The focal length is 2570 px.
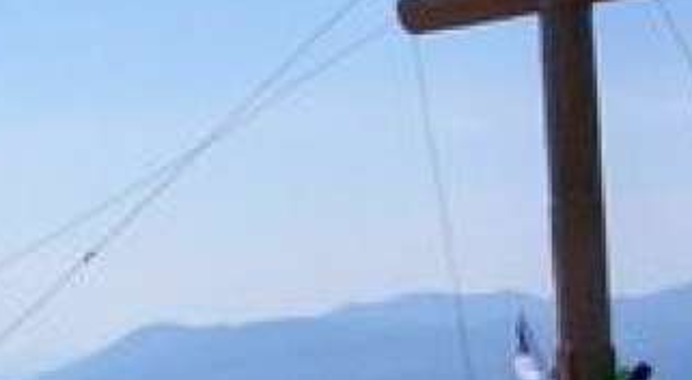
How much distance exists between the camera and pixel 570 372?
35168 millimetres

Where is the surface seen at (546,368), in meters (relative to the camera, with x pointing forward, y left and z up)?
(37.39, -2.92, -2.59)

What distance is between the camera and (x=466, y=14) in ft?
119

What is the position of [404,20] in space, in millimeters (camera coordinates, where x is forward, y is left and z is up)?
(37245, -841, 2439)

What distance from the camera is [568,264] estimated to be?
115ft

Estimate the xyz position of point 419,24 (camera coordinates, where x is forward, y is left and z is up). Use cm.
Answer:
(3715, -106, 237)

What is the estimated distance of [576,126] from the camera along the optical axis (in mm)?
34708

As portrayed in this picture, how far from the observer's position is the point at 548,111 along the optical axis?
35066 millimetres

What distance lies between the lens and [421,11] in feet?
121

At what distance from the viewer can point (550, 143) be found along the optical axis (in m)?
35.0

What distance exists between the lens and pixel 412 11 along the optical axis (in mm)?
37060

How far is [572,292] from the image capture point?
35087mm
